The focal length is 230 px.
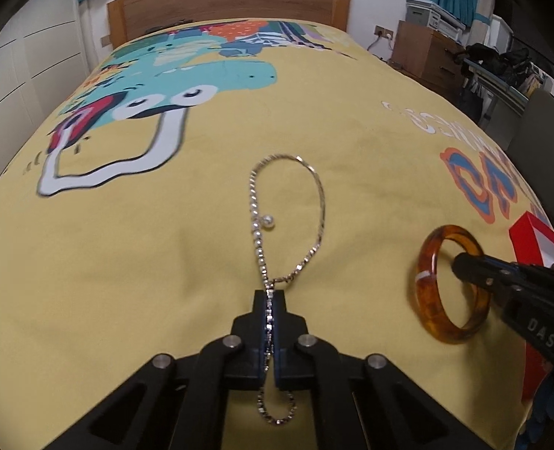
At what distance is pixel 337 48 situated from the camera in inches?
27.43

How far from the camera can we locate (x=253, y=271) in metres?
0.121

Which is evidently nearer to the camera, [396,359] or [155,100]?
[396,359]

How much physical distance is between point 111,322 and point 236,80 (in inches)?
14.07

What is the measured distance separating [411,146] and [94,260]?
313 mm

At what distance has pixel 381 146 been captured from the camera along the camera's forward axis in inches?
7.92

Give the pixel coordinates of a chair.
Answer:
(541, 125)

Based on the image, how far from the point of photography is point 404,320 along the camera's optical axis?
0.106 metres

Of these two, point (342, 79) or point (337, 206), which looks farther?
point (342, 79)

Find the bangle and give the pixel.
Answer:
[446, 284]

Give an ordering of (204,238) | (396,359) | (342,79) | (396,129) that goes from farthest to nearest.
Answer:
(342,79) → (396,129) → (204,238) → (396,359)

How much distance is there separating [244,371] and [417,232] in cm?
14.4

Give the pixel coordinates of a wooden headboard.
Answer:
(228, 5)

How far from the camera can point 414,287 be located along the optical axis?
118 mm

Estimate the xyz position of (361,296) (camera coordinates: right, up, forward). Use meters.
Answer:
(0.047, -0.039, 0.115)

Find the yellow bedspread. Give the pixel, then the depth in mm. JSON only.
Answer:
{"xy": [161, 266], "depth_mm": 119}

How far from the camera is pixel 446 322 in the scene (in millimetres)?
91

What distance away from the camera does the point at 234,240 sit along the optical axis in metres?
0.132

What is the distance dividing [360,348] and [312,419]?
1.73 inches

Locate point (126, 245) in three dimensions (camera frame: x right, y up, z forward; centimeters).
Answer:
(-9.8, -1.2, 12.5)

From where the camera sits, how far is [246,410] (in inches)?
3.07

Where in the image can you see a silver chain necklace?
[287,218]
